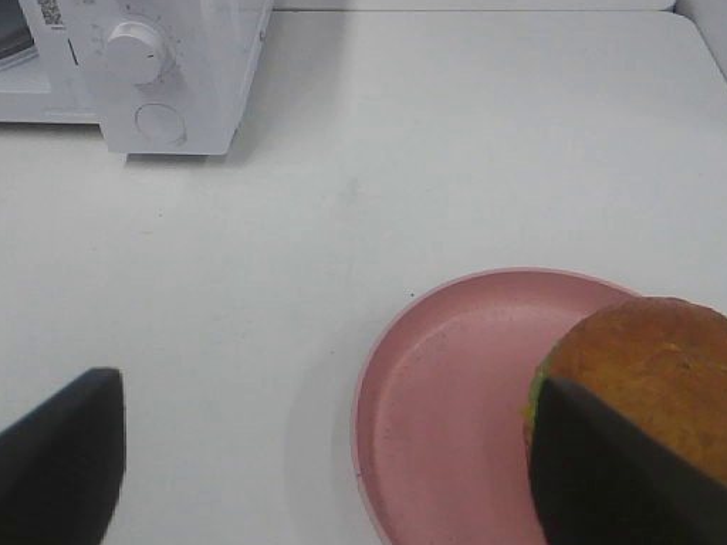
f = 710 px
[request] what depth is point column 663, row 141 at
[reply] I'd say 0.547 m.
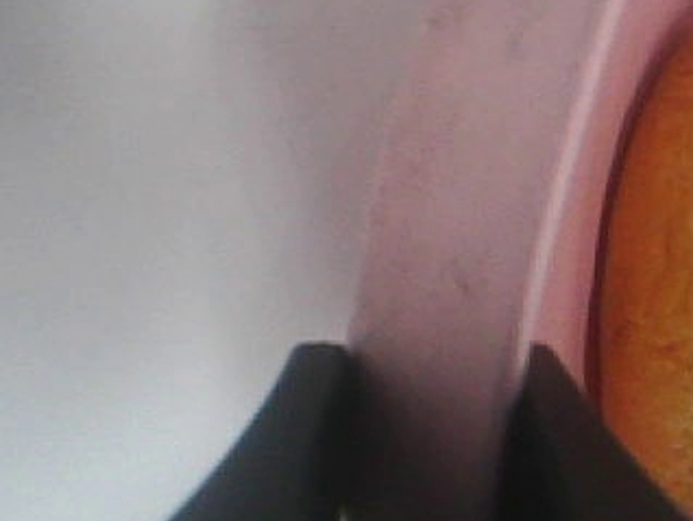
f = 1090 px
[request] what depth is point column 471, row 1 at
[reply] I'd say 0.101 m.
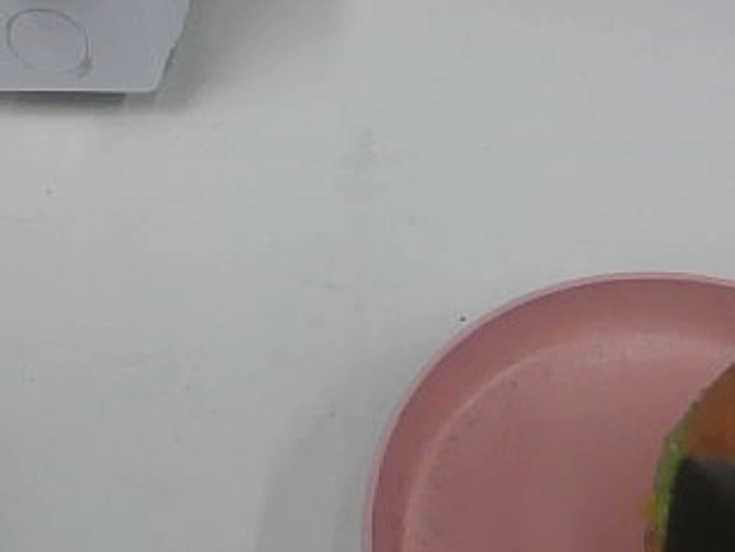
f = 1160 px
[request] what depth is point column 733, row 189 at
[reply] I'd say 0.494 m.
